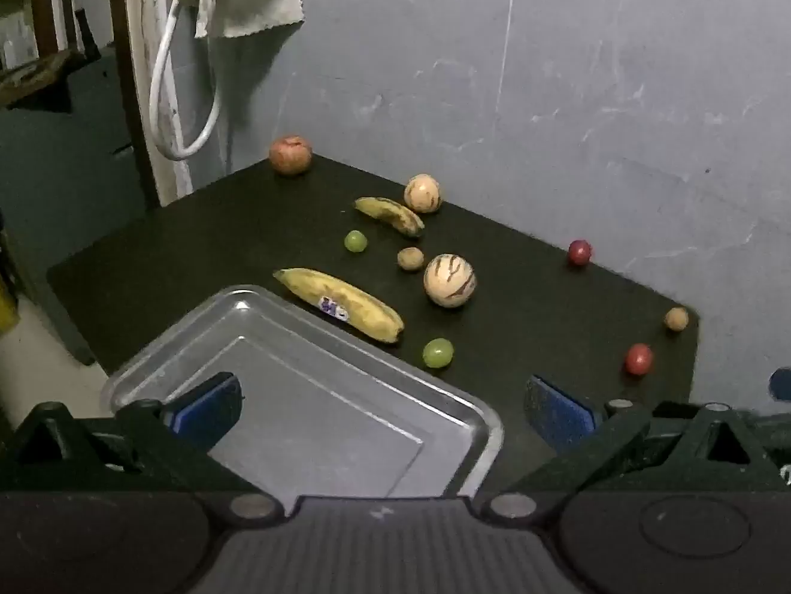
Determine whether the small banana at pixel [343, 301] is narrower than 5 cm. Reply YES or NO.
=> YES.
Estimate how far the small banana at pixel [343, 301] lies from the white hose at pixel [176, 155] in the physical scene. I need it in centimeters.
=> About 51.9 cm, straight-line.
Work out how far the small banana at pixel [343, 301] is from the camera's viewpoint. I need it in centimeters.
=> Looks like 42.2 cm.
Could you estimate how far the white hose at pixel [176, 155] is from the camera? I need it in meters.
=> It's roughly 0.732 m from the lens.
